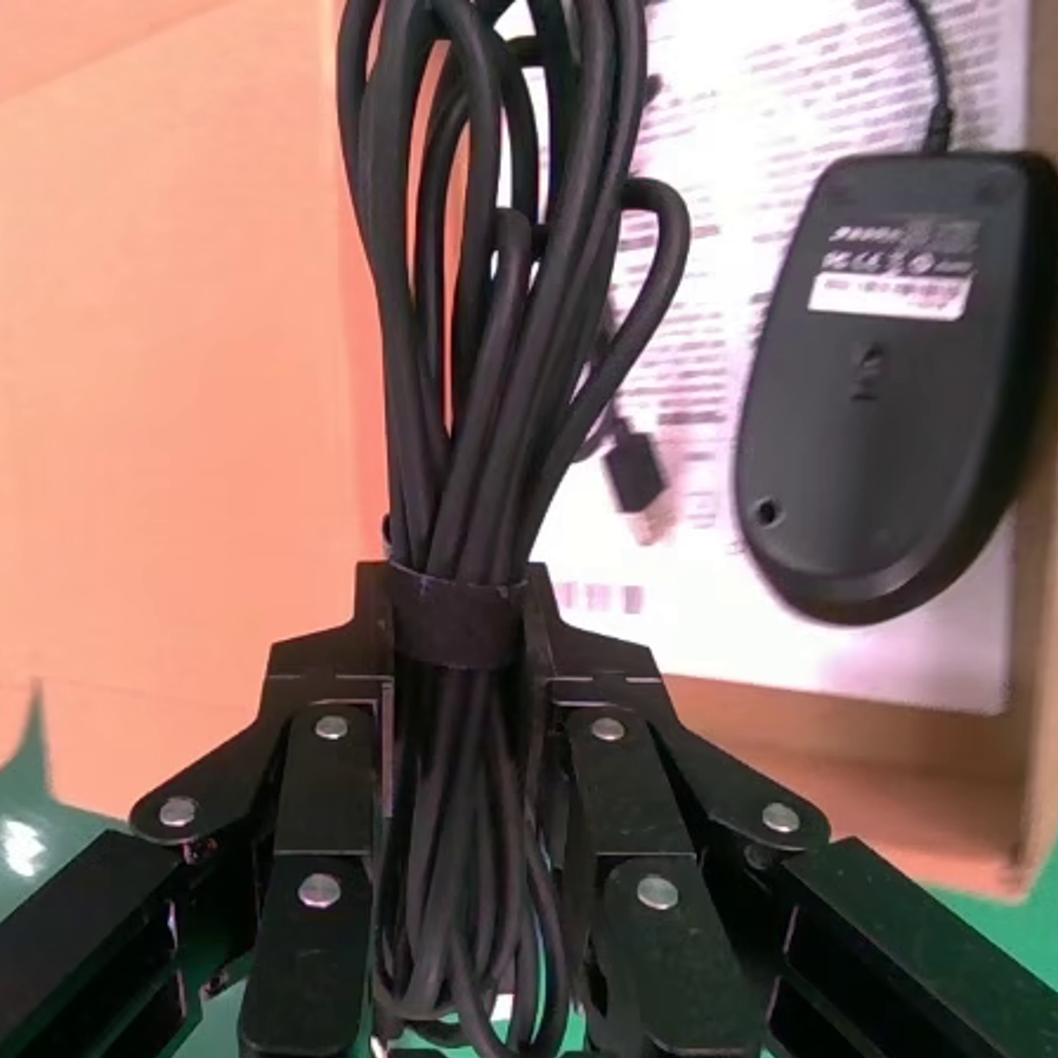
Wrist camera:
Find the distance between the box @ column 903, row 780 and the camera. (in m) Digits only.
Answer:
0.251
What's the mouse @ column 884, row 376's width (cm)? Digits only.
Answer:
6.2
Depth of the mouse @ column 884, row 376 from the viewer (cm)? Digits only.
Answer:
23.2
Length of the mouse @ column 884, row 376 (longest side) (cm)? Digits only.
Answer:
10.7
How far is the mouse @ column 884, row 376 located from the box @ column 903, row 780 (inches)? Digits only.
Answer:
3.9
